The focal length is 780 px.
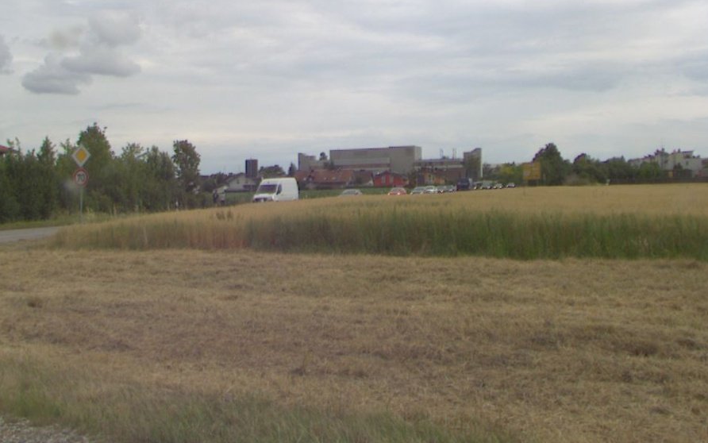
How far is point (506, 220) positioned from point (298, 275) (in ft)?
20.6

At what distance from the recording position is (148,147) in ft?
232

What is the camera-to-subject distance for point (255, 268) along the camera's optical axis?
51.7ft

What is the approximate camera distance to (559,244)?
716 inches

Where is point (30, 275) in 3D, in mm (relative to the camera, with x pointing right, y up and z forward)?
(-6007, -975, 13870)

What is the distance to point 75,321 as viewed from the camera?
920 centimetres

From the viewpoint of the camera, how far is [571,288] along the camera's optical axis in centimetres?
1243

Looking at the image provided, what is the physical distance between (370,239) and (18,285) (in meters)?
9.01

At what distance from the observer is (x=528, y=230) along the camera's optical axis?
60.2ft

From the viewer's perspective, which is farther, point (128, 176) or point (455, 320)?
point (128, 176)

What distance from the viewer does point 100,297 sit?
1107 centimetres

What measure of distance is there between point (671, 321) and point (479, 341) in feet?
8.98

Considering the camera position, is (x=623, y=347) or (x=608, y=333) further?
(x=608, y=333)

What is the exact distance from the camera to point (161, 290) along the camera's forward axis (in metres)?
12.5

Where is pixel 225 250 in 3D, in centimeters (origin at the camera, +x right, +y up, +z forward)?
(-319, -69, 1893)

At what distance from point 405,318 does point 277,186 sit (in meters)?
54.5

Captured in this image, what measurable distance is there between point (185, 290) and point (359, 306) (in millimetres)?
3144

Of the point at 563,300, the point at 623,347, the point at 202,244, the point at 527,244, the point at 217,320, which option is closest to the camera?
the point at 623,347

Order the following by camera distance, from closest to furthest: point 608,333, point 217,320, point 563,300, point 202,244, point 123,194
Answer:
point 608,333
point 217,320
point 563,300
point 202,244
point 123,194

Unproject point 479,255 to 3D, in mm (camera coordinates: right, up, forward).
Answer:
(2714, -711, 17790)

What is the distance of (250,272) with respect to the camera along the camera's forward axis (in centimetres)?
1494

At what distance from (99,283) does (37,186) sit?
1669 inches

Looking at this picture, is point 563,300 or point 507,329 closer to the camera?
point 507,329
